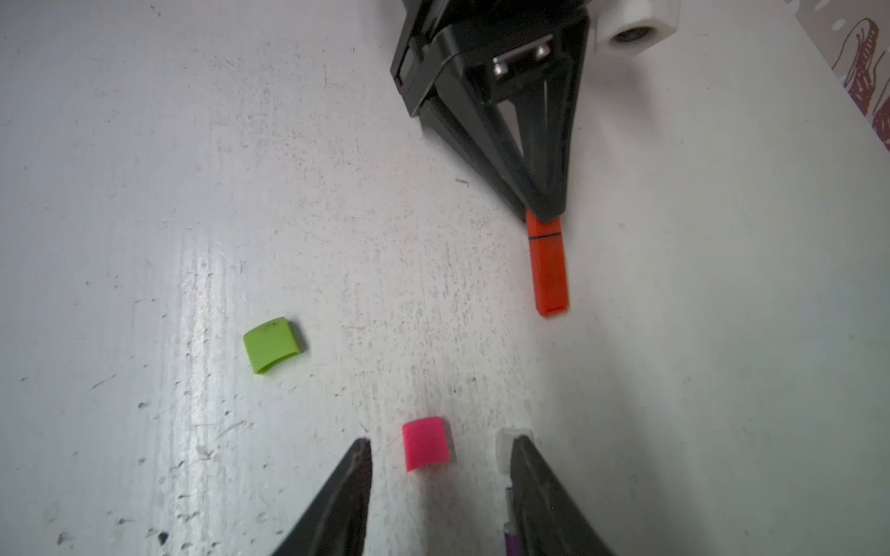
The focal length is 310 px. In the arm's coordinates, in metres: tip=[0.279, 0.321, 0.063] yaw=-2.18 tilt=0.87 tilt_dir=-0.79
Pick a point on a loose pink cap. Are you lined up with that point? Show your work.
Loose pink cap: pixel (426, 443)
Going straight down, the gripper lands at: (423, 442)
Gap right in the image ≈ 0.001 m
Gap up in the image ≈ 0.000 m
Image right, in the arm's axes = (cos(yaw), sin(yaw)) = (cos(-2.18), sin(-2.18)) = (-0.572, -0.820)
Image up, in the arm's axes = (-sin(yaw), cos(yaw)) = (0.820, -0.572)
Move = gap right * image right + gap up * image up = 0.001 * (-0.572, -0.820) + 0.000 * (0.820, -0.572) = (-0.001, -0.001) m
Goal = tip + move = (0.279, 0.321) + (-0.001, -0.001) = (0.278, 0.320) m
Length of the move = sqrt((-0.001)^2 + (-0.001)^2) = 0.001 m
Lined up (within 0.02 m)? 0.001 < 0.02, so yes
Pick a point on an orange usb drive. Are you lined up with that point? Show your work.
Orange usb drive: pixel (548, 269)
Going straight down, the gripper lands at: (423, 442)
Gap right in the image ≈ 0.063 m
Gap up in the image ≈ 0.077 m
Image right, in the arm's axes = (cos(yaw), sin(yaw)) = (cos(-2.18), sin(-2.18)) = (-0.572, -0.820)
Image up, in the arm's axes = (-sin(yaw), cos(yaw)) = (0.820, -0.572)
Move = gap right * image right + gap up * image up = 0.063 * (-0.572, -0.820) + 0.077 * (0.820, -0.572) = (0.027, -0.096) m
Goal = tip + move = (0.279, 0.321) + (0.027, -0.096) = (0.306, 0.225) m
Length of the move = sqrt(0.027^2 + (-0.096)^2) = 0.100 m
Lined up (within 0.02 m)? 0.100 >= 0.02, so no
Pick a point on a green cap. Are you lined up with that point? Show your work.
Green cap: pixel (272, 344)
Going straight down, the gripper lands at: (423, 442)
Gap right in the image ≈ -0.067 m
Gap up in the image ≈ 0.036 m
Image right, in the arm's axes = (cos(yaw), sin(yaw)) = (cos(-2.18), sin(-2.18)) = (-0.572, -0.820)
Image up, in the arm's axes = (-sin(yaw), cos(yaw)) = (0.820, -0.572)
Move = gap right * image right + gap up * image up = -0.067 * (-0.572, -0.820) + 0.036 * (0.820, -0.572) = (0.068, 0.034) m
Goal = tip + move = (0.279, 0.321) + (0.068, 0.034) = (0.347, 0.355) m
Length of the move = sqrt(0.068^2 + 0.034^2) = 0.076 m
Lined up (within 0.02 m)? 0.076 >= 0.02, so no
